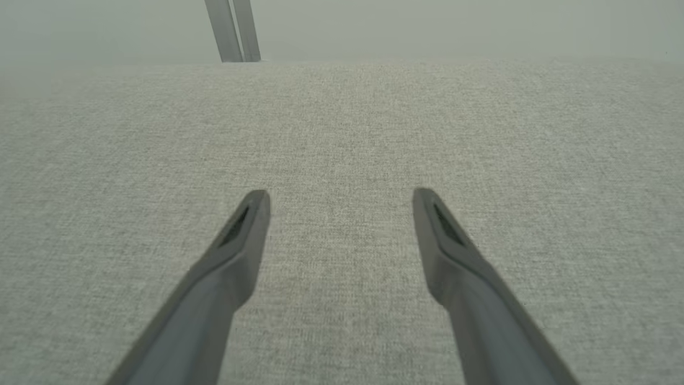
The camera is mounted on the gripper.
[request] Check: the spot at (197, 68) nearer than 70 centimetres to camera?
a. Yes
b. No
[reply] a. Yes
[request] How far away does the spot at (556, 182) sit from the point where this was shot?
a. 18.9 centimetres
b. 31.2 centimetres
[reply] a. 18.9 centimetres
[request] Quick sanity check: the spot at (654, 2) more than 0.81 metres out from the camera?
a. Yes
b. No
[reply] b. No
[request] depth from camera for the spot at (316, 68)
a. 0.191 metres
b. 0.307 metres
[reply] b. 0.307 metres
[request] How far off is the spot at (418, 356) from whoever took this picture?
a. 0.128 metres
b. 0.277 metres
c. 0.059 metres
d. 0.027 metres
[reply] a. 0.128 metres
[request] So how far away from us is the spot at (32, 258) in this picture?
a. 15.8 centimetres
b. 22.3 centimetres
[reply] a. 15.8 centimetres
